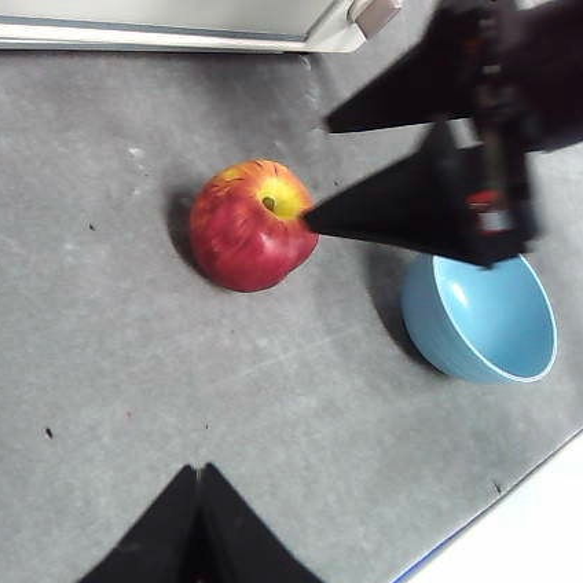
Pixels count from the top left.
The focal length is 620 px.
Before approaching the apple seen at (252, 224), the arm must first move 0.028 m to the right and 0.004 m up.
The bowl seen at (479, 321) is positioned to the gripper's right.
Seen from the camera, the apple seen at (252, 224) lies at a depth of 0.353 m.
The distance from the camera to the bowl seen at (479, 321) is 0.490 m.
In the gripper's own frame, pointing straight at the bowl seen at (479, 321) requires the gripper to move down.
